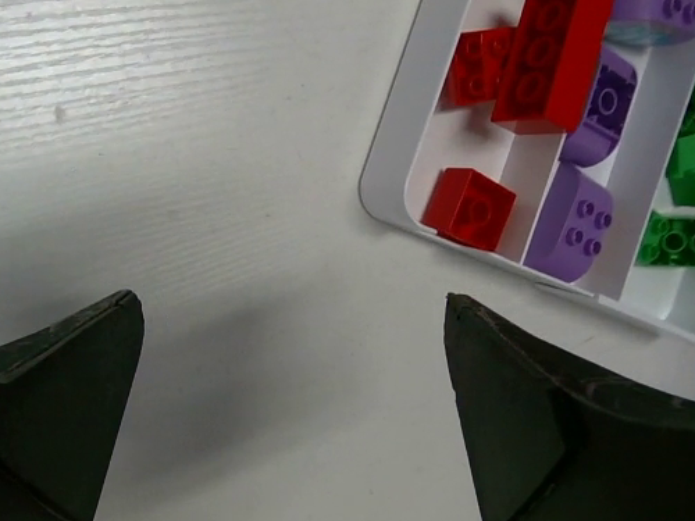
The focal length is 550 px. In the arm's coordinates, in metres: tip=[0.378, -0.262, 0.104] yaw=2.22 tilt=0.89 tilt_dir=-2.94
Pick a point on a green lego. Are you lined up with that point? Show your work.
Green lego: at (677, 239)
Going straight down, the gripper lands at: (199, 263)
Gap right in the picture ≈ 0.292 m
Gap up in the picture ≈ -0.001 m
Picture right, in the arm's axes = (cos(yaw), sin(yaw)) = (cos(2.22), sin(2.22)) = (-0.605, 0.797)
Picture up, in the arm's axes = (-sin(yaw), cos(yaw)) = (-0.797, -0.605)
Move = gap right × picture right + gap up × picture up = 0.292 × (-0.605, 0.797) + (-0.001) × (-0.797, -0.605) = (-0.176, 0.233) m
Goal = tip + move = (0.378, -0.262) + (-0.176, 0.233) = (0.202, -0.029) m
Distance to move = √((-0.176)² + 0.233²) = 0.292 m
Lined up (within 0.02 m)? 0.292 ≥ 0.02, so no
